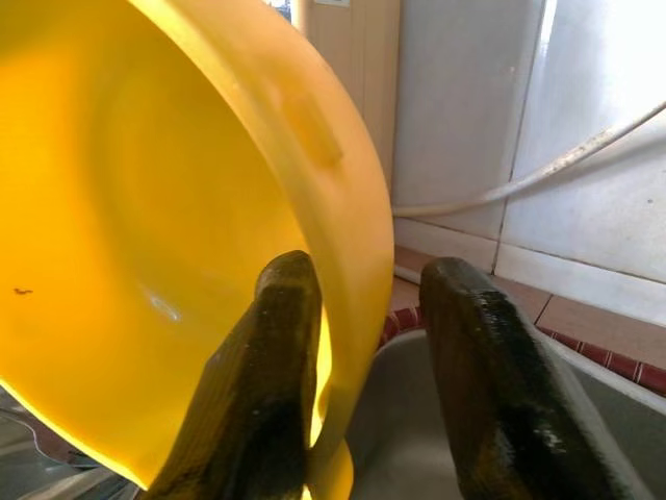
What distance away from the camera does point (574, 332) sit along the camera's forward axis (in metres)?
0.339

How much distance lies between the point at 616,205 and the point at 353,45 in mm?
250

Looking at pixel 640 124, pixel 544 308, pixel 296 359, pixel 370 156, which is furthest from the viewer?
pixel 544 308

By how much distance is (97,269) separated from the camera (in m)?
0.151

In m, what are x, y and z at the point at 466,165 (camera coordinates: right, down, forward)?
(0.127, -0.075, 0.401)

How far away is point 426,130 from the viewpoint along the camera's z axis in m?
0.416

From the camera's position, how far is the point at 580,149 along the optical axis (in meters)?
0.338

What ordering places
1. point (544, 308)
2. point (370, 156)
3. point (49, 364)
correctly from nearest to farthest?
point (370, 156) < point (49, 364) < point (544, 308)

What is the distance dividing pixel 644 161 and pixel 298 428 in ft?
1.199

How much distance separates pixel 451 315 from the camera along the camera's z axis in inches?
2.95

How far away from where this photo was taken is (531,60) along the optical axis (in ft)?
1.129

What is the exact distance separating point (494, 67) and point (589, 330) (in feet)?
0.776

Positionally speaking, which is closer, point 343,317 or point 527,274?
point 343,317

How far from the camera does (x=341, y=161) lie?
0.070 metres

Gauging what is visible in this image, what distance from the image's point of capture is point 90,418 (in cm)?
13.5

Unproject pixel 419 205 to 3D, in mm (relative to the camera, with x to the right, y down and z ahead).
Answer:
(90, -40, 441)

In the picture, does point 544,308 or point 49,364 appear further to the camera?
point 544,308

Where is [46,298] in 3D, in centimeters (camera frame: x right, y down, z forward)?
(-10.0, 1.9, 14.3)

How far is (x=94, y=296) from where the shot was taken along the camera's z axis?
0.491ft

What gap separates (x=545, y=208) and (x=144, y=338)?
0.346m

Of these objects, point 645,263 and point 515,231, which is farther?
point 515,231

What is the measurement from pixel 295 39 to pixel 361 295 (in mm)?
47

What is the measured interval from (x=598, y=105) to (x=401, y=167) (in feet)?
0.598
